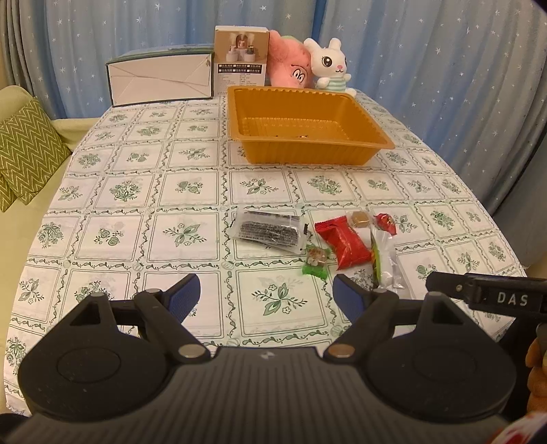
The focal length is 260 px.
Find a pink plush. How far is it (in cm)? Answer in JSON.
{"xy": [289, 59], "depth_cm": 57.0}
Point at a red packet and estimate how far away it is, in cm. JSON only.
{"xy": [350, 250], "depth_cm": 26.8}
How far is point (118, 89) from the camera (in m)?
0.50
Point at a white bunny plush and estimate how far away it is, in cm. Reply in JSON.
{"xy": [329, 67], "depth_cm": 55.6}
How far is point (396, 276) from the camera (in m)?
0.28
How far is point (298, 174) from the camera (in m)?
0.39
